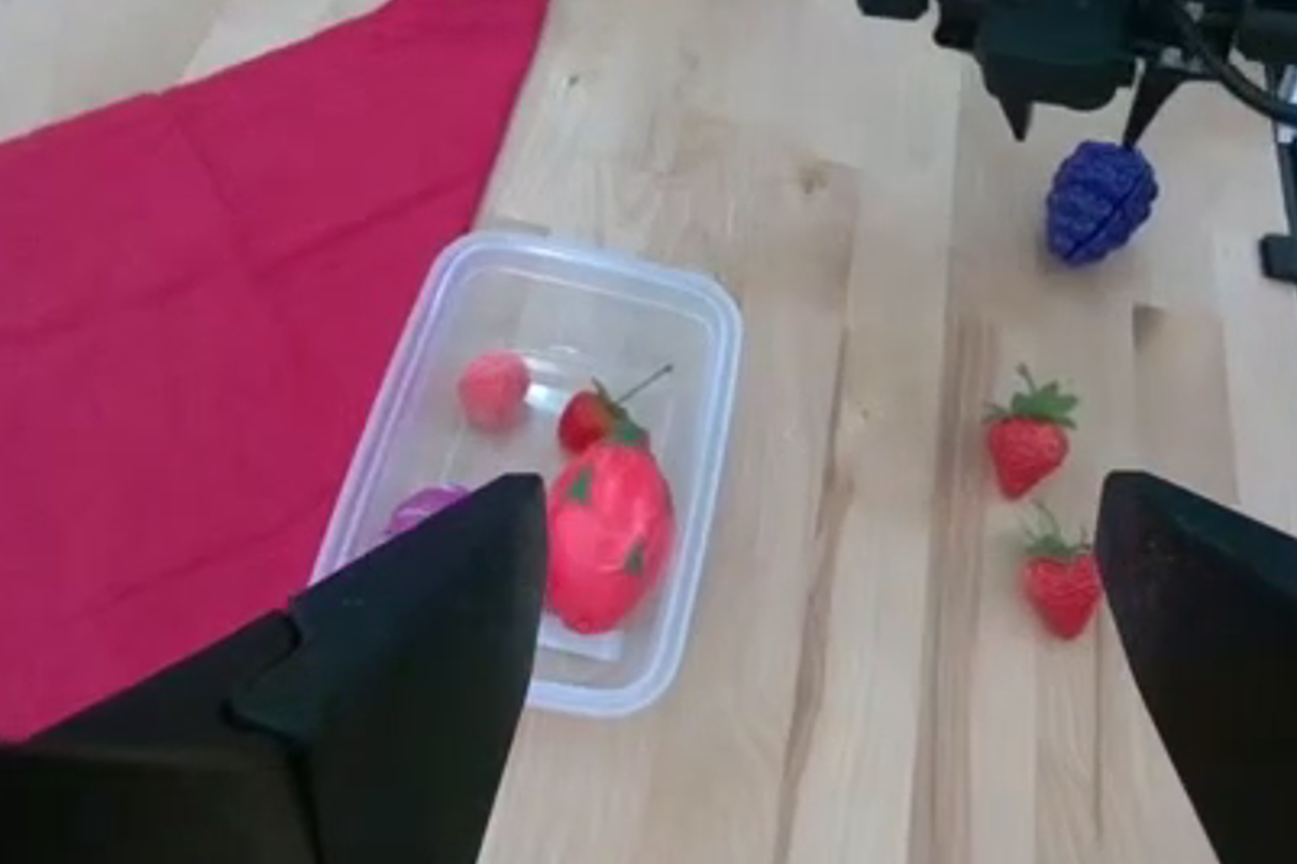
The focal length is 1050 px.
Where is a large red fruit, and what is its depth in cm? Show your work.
Location: (609, 496)
Edge pixels: (611, 435), (611, 629)
Size in the image = 629 - 435 = 194 px
Actual size: about 6.8 cm
Distance from the camera = focal length * actual size / size in the image = 1050 * 6.8 / 194 = 36.8 cm
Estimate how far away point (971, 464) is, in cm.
45.3
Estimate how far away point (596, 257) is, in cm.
45.0
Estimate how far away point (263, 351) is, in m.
0.422
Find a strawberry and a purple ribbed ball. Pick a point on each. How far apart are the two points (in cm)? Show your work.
Strawberry: at (1026, 422), depth: about 43.7 cm
Purple ribbed ball: at (1104, 186), depth: about 49.5 cm
Difference across the image: about 12.0 cm
Depth difference = 49.5 - 43.7 = 5.8 cm
Total distance = sqrt(difference across the image^2 + depth difference^2) = sqrt(12.0^2 + 5.8^2) = 13.3 cm
